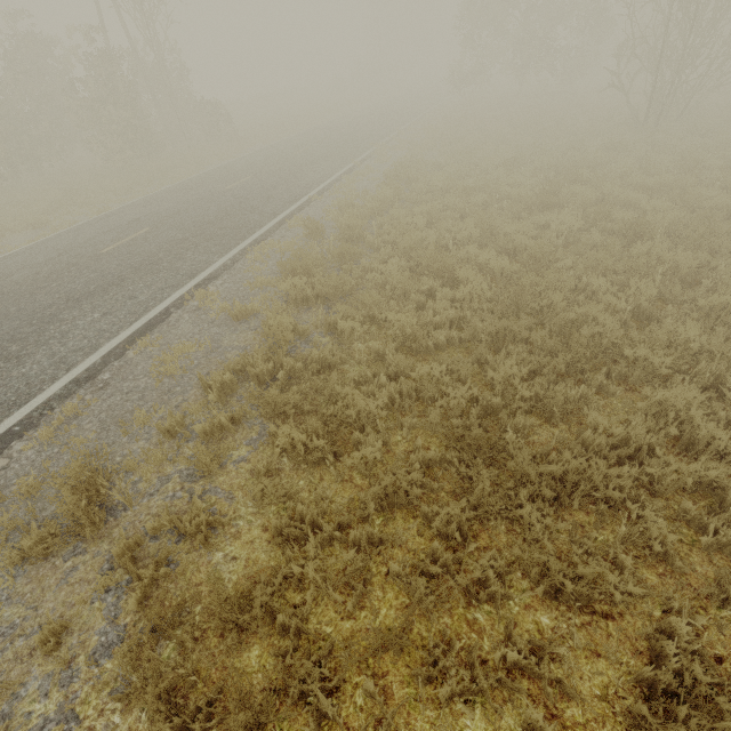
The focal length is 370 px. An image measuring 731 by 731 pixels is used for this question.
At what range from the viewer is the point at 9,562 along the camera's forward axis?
363cm

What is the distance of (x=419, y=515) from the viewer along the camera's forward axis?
3.83 m

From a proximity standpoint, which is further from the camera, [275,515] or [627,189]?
[627,189]

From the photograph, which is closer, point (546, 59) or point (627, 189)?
point (627, 189)

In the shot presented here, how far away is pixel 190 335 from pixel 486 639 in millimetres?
6262

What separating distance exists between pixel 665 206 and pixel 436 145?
1130 cm

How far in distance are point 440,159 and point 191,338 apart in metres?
13.2

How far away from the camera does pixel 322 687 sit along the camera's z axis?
2.73 metres

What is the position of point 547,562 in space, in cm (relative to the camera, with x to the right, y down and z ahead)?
(158, 171, 316)

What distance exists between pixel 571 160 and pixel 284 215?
10.4 metres

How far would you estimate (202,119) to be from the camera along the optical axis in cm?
2161

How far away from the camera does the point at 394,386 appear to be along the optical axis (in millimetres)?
4996

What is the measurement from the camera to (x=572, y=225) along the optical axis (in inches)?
344

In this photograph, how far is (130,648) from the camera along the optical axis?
118 inches

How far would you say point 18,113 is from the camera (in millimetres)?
18000

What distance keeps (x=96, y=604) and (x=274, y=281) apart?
6.25m

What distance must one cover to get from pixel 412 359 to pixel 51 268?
9431mm

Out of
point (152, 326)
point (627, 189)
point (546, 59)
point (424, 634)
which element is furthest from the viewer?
point (546, 59)

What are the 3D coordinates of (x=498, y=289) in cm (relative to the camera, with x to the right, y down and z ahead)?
(252, -144, 692)

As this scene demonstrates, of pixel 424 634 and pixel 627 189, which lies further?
pixel 627 189

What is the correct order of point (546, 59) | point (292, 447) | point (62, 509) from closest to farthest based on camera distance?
point (62, 509) → point (292, 447) → point (546, 59)

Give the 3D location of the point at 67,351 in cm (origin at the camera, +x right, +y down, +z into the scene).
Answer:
(-512, -25, 629)
